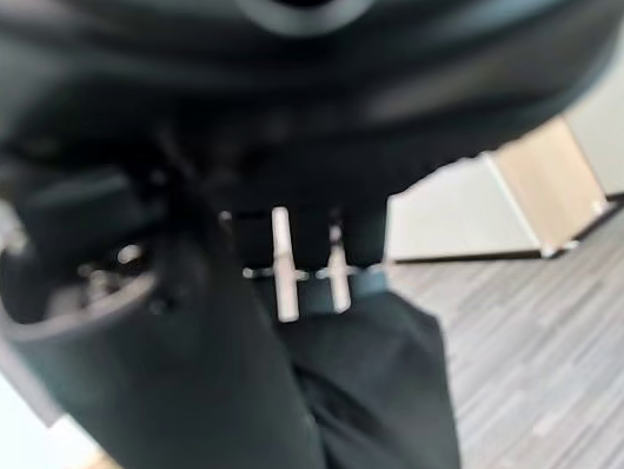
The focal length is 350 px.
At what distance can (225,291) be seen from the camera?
0.218ft

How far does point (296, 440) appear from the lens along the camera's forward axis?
79mm

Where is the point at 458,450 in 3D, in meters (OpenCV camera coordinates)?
(0.043, 0.063, 0.106)

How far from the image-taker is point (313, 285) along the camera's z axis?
120mm

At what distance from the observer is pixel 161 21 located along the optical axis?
0.041 metres

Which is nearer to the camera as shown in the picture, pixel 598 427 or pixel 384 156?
pixel 384 156

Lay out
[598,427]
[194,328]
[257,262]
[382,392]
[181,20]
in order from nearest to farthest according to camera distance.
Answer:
1. [181,20]
2. [194,328]
3. [382,392]
4. [257,262]
5. [598,427]

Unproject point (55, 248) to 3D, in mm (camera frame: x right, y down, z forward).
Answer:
(-41, 2, 57)

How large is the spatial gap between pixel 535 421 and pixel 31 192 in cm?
114.9

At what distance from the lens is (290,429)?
77mm

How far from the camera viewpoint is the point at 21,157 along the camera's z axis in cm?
5.2

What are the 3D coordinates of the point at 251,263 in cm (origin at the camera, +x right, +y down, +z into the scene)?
(-2.1, 1.0, 12.0)

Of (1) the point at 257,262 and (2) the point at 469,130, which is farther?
(1) the point at 257,262

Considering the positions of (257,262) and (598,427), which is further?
(598,427)

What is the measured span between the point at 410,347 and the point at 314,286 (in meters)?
0.035

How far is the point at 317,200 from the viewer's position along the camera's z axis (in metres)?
0.078

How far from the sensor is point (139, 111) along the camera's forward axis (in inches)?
1.94

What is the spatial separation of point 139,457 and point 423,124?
0.079 m

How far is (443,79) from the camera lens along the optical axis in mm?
51

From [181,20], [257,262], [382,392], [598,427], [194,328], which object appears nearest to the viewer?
[181,20]

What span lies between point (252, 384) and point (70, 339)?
0.108 ft

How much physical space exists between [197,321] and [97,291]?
17mm
